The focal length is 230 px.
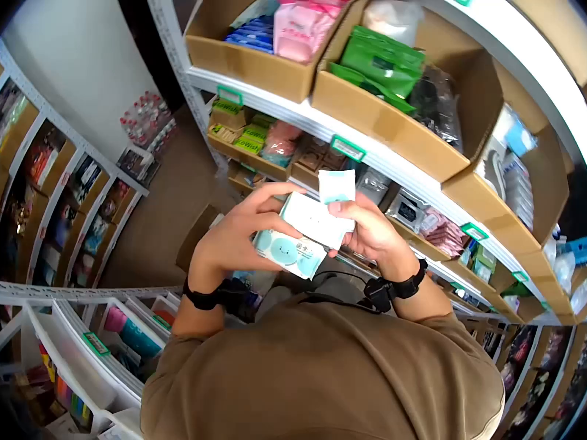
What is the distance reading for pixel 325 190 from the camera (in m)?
0.295

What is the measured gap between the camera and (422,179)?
0.400 meters

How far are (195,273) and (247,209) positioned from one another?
5.08 inches

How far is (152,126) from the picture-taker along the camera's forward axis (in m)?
1.386

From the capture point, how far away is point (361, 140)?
40.4cm

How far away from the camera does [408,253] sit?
1.013ft

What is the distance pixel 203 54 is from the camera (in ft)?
1.262

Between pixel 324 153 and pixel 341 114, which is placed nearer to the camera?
pixel 341 114

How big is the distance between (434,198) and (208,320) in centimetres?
49.3

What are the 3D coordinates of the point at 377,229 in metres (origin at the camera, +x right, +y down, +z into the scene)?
(0.107, 0.013, 0.275)

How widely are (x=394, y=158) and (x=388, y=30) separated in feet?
0.941

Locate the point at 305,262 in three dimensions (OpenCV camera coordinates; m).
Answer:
(0.015, 0.053, 0.282)

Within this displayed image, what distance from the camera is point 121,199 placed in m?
1.325

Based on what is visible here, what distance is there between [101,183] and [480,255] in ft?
6.749

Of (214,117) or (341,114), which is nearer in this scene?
(341,114)

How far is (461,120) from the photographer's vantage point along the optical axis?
35.7 centimetres

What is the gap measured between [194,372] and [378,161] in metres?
0.461

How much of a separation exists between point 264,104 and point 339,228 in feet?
1.012

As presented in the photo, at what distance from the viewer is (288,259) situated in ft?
0.947

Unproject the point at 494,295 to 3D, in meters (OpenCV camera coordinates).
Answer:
(0.906, 0.347, 0.672)
